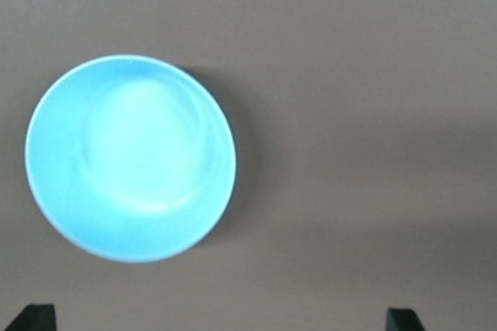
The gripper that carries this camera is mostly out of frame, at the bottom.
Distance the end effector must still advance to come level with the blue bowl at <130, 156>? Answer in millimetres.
about 197mm
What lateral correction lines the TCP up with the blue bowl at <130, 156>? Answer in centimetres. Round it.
left: 7cm
